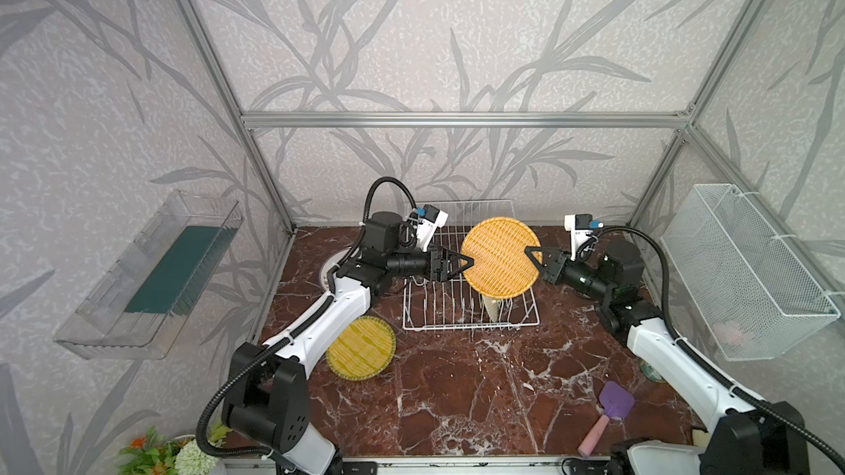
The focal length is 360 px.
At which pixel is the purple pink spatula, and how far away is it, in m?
(615, 401), 0.856 m
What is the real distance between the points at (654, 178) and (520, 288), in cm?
66.3
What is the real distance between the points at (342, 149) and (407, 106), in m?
0.24
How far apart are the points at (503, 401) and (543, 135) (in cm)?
72.7
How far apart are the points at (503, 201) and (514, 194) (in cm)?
4.5
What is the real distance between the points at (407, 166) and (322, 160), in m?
0.26
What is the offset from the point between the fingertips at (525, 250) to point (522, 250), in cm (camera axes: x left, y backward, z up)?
0.4, -0.5, -0.1
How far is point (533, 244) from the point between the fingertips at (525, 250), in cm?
2.2
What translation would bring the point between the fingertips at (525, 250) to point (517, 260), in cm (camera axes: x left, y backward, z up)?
1.6, -0.8, -2.1
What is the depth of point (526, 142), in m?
1.05
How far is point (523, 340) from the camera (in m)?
0.97
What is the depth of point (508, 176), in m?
1.14
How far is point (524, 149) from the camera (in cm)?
106.9
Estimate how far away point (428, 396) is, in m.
0.87
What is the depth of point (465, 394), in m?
0.87
